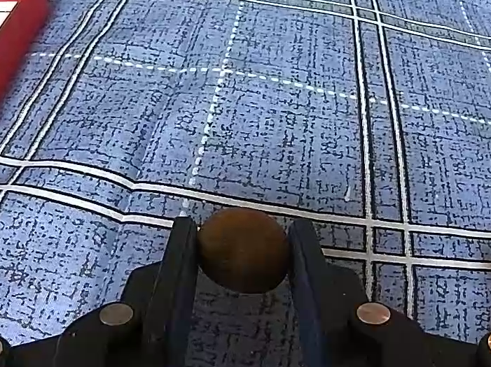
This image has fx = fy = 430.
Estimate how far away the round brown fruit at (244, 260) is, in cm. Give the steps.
True size ≈ 2.3 cm
Edges: (244, 208), (244, 293)
Size in the image = 293 - 208 = 85 px
Distance from the camera = focal length · true size / size in the image = 430 · 2.3 / 85 = 11.6 cm
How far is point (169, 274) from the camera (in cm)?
9.2
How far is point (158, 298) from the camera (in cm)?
8.4
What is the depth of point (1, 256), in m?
0.134
